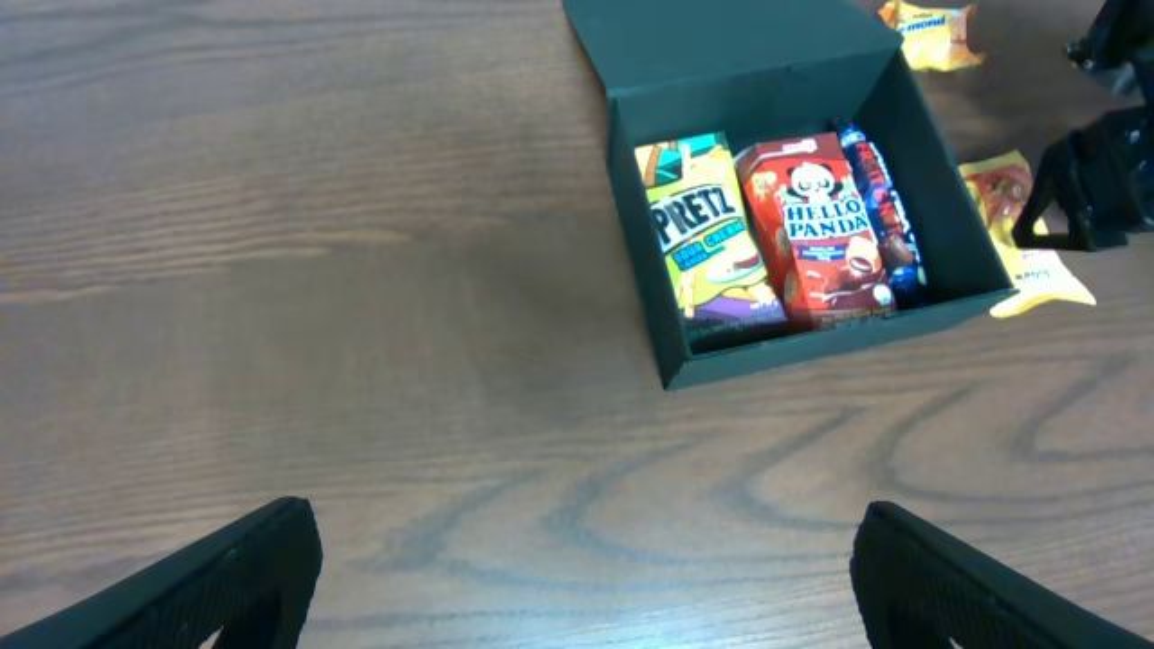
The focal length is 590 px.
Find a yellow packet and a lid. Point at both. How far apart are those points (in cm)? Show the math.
Yellow packet: at (999, 179), depth ~ 41.6 cm
Lid: at (659, 42), depth ~ 40.9 cm
Difference across the image ~ 26.3 cm
Depth difference = 41.6 - 40.9 = 0.7 cm
Total distance = sqrt(difference across the image**2 + depth difference**2) = sqrt(26.3**2 + 0.7**2) = 26.3 cm
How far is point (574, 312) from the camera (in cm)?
41.3
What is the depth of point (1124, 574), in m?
0.357
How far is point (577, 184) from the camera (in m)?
0.444
